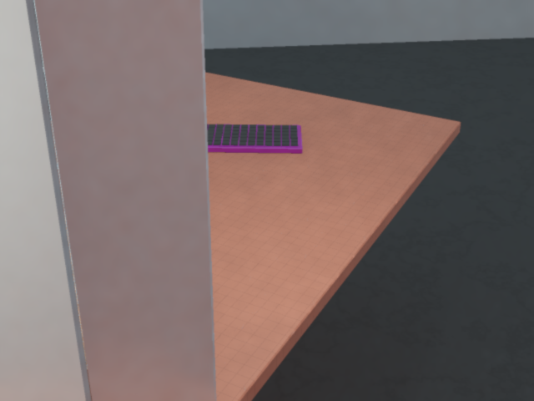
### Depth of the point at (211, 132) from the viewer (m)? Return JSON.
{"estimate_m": 1.69}

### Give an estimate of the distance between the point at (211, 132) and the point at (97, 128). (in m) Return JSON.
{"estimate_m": 0.95}

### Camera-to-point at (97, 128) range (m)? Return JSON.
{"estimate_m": 0.75}

